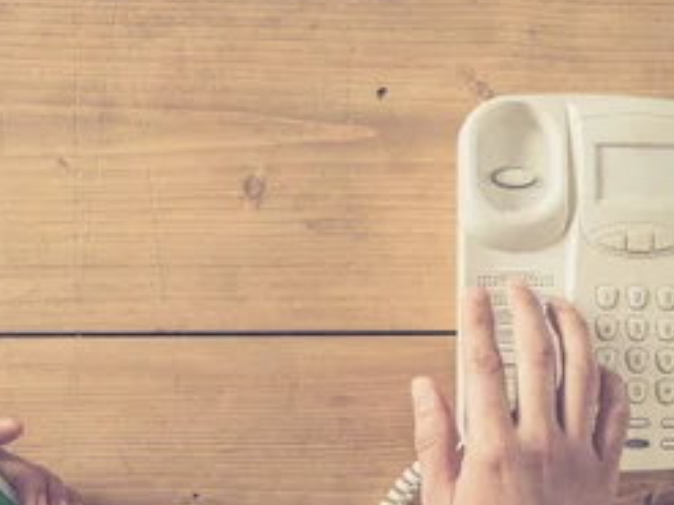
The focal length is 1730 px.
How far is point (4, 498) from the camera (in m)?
0.908
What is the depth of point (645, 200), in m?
0.917
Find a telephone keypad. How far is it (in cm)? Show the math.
Pixel: (642, 358)
Edge pixels: (628, 287), (664, 449)
Apparent size = sqrt((664 - 628)^2 + (449 - 287)^2) = 166 px
Physical size ≈ 8.8 cm
Depth = focal length * physical size / apparent size = 1730 * 8.8 / 166 = 91.7 cm
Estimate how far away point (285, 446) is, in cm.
96.1
